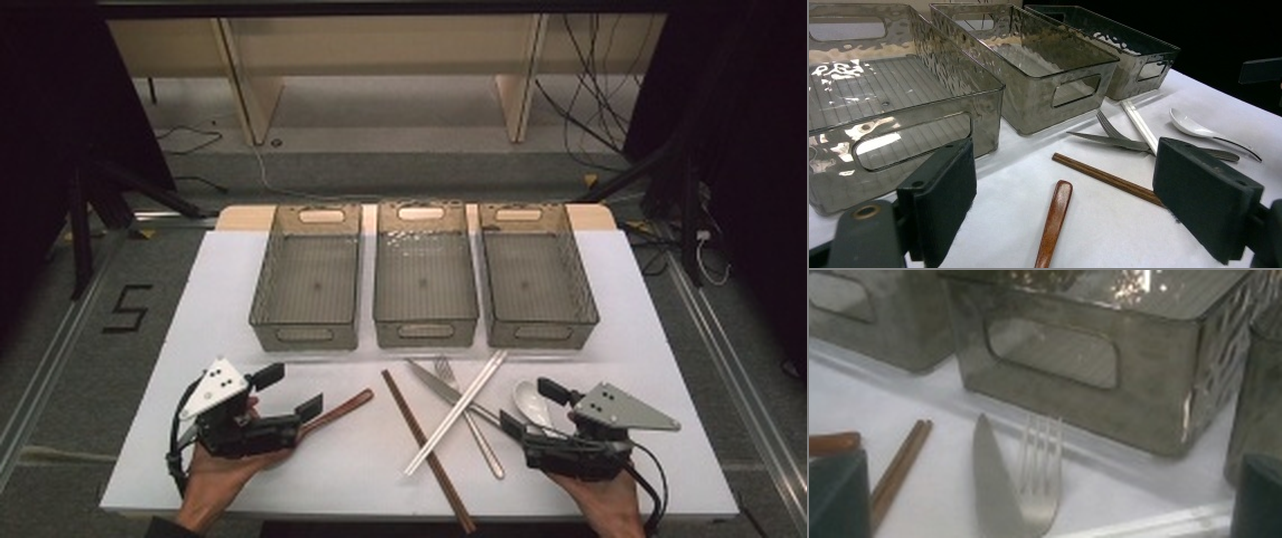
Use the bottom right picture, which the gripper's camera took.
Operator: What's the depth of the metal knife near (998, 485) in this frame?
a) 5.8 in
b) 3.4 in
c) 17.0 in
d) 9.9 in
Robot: d
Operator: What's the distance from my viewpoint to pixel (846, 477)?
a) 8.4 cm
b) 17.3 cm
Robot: a
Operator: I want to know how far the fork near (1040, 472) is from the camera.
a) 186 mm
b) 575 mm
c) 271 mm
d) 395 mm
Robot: c
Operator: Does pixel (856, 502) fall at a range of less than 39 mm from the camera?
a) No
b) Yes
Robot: a
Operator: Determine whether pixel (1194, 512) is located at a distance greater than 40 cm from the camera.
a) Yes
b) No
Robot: b
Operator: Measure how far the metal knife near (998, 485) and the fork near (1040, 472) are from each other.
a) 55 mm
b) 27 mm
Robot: b
